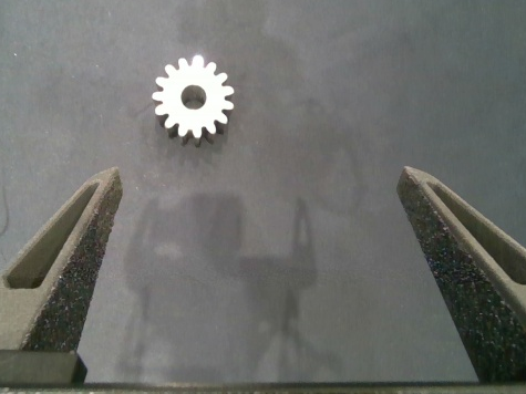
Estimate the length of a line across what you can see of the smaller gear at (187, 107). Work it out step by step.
Physical size ≈ 5.5 cm
Edges: (172, 136), (213, 62)
Size in pixels = sqrt((213 - 172)^2 + (136 - 62)^2) = 85 px
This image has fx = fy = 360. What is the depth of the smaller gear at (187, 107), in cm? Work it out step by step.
Depth = focal length * physical size / size in pixels = 360 * 5.5 / 85 = 23.3 cm
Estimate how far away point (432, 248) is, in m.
0.10
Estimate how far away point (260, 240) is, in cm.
25.4
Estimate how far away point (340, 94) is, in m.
0.26
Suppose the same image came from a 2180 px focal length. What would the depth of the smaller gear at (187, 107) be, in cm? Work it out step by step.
Depth = focal length * physical size / size in pixels = 2180 * 5.5 / 85 = 141.1 cm
